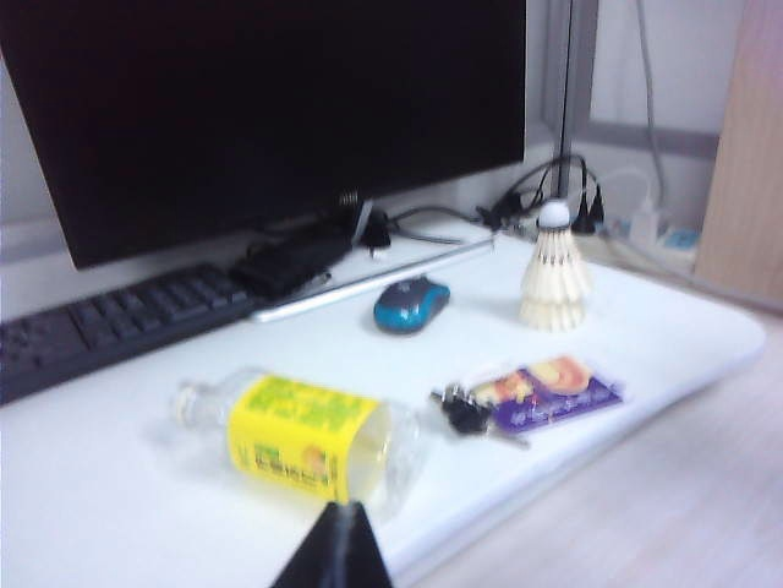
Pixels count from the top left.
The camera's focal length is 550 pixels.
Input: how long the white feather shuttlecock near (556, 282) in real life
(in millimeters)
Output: Somewhere around 94 mm.
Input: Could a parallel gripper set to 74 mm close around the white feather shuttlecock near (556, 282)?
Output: Yes.
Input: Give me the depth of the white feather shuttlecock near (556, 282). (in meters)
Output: 0.497 m or so.
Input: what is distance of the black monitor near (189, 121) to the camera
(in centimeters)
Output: Approximately 49.6 cm.
